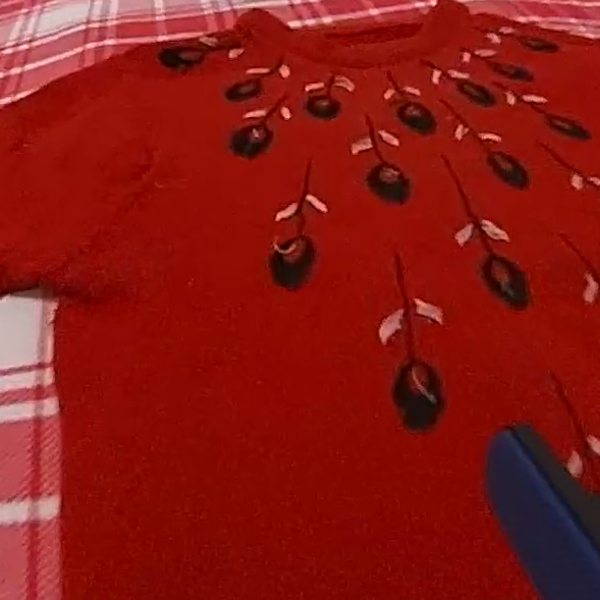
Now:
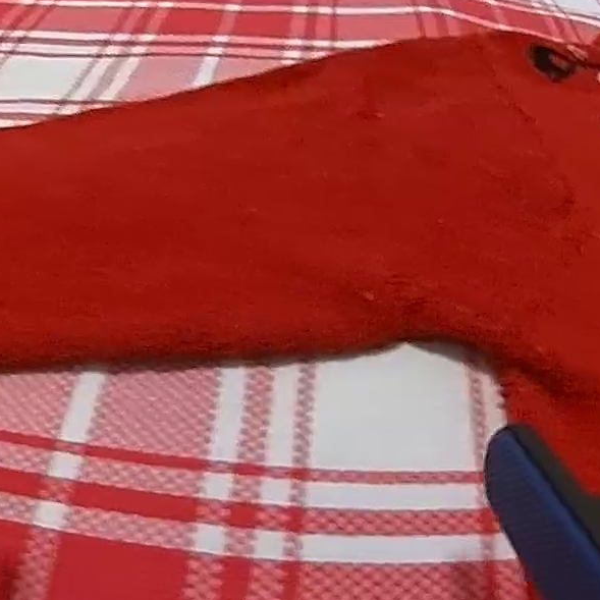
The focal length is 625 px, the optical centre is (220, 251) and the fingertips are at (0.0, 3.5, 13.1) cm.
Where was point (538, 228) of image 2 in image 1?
[110, 193]
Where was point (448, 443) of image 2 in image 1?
[18, 350]
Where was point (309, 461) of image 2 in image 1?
out of view
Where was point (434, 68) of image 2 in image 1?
[77, 95]
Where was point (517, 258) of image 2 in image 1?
[88, 218]
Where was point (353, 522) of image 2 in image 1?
out of view
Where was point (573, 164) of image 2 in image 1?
[167, 136]
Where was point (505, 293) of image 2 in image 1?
[69, 245]
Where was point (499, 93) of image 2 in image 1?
[125, 97]
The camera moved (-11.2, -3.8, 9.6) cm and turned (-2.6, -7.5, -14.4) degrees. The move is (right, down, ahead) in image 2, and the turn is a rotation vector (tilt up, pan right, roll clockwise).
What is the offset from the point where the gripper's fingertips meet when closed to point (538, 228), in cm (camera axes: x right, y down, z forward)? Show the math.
Same point in image 1: (110, 193)
Lens distortion: too large to triangulate
Depth: about 19.5 cm
Right of the camera: about 10.9 cm
Down from the camera: about -0.8 cm
Offset = (right, down, depth) - fingertips = (10.9, -0.8, 19.5) - (0.0, 3.5, 13.1) = (10.9, -4.3, 6.4) cm
Would the fingertips close on that exact spot? no
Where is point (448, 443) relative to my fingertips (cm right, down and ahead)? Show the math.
Same point in image 1: (18, 350)
Lens distortion: too large to triangulate
Depth: about 14.9 cm
Right of the camera: about 5.9 cm
Down from the camera: about 5.0 cm
Offset = (right, down, depth) - fingertips = (5.9, 5.0, 14.9) - (0.0, 3.5, 13.1) = (5.9, 1.5, 1.8) cm
Would the fingertips close on that exact spot? no
